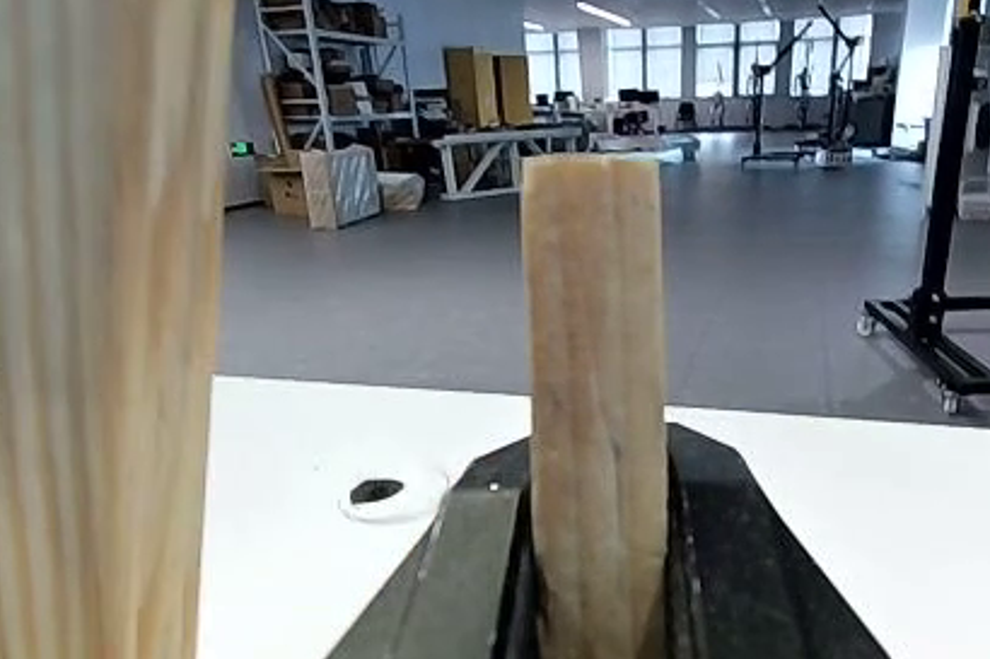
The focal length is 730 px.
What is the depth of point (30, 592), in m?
0.100
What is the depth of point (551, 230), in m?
0.070
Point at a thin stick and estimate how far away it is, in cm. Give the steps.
Pixel: (592, 206)
Edge pixels: (540, 557), (666, 552)
Apparent size = sqrt((666 - 540)^2 + (557 - 552)^2) = 126 px
Actual size ≈ 1.2 cm
Distance from the camera = focal length * actual size / apparent size = 730 * 1.2 / 126 = 7.0 cm
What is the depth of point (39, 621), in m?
0.101
